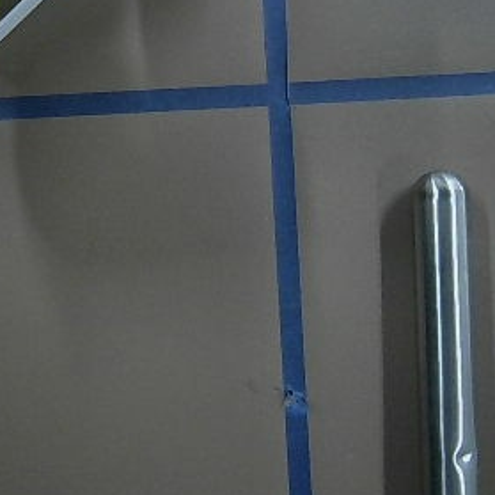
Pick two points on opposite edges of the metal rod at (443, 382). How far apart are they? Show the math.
True size ≈ 2.0 cm
Edges: (424, 383), (472, 382)
Apparent size = √((472 − 424)² + (383 − 382)²) = 48 px
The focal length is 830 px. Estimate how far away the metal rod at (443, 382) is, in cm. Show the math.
Depth = focal length × true size ÷ apparent size = 830 × 2.0 ÷ 48 = 34.6 cm
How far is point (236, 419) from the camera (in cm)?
36.0
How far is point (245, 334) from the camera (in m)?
0.36
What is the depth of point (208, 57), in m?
0.36
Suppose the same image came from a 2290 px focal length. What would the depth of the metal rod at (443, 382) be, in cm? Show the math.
Depth = focal length × true size ÷ apparent size = 2290 × 2.0 ÷ 48 = 95.4 cm
